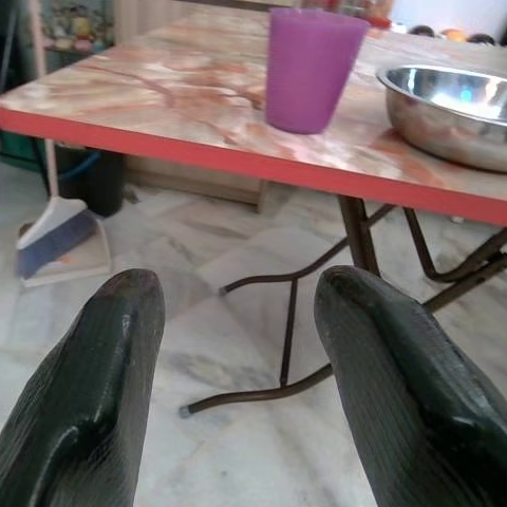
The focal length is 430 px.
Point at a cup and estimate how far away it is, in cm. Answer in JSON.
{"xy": [315, 44], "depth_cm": 30.7}
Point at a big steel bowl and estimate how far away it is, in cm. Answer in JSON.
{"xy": [479, 120], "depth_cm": 29.6}
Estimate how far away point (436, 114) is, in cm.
31.4
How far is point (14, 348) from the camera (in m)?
1.06
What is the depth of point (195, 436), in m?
0.93
